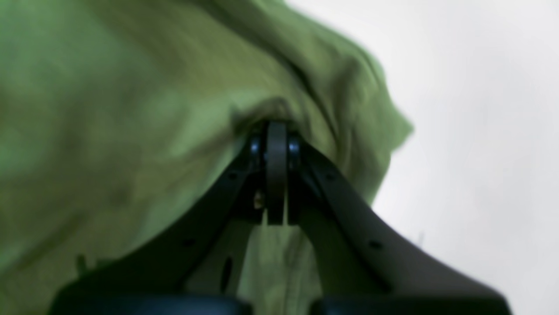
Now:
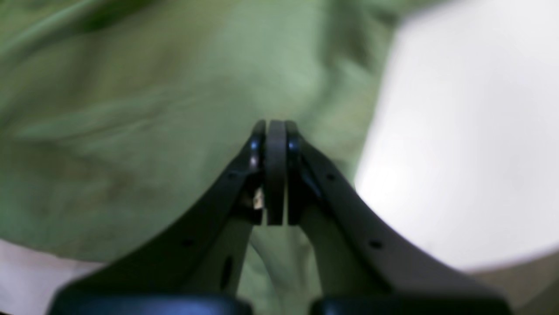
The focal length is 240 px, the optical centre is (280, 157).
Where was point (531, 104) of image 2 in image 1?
[475, 265]
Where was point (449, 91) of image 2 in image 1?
hidden
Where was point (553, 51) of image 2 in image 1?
[498, 221]
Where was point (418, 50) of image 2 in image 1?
hidden
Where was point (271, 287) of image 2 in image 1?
out of view
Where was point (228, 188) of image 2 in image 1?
on the gripper
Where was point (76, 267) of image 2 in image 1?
out of view
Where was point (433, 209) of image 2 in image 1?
out of view
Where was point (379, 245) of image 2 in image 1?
on the gripper
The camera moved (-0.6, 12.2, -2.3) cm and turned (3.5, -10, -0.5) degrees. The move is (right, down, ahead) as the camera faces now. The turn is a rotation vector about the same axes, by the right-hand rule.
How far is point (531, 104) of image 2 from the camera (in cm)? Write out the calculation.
Same point in image 1: (475, 265)
Lens distortion: small
Without the rotation = (475, 265) rotated by (-3.5, 10, 0.5) degrees = (565, 308)
Disparity in y = 308 - 104 = 204 px
Pixels from centre = 308 - 157 = 151 px
Depth = (focal length * move down - pixels from centre * move ahead) / disparity = (240 * 12.2 - 151 * (-2.3)) / 204 = (2928 - (-347.3)) / 204 = 3275.3 / 204 = 16.1 cm
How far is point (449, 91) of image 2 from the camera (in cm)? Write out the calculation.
Same point in image 1: hidden, so can't triangulate
Estimated depth ~ 15.9 cm
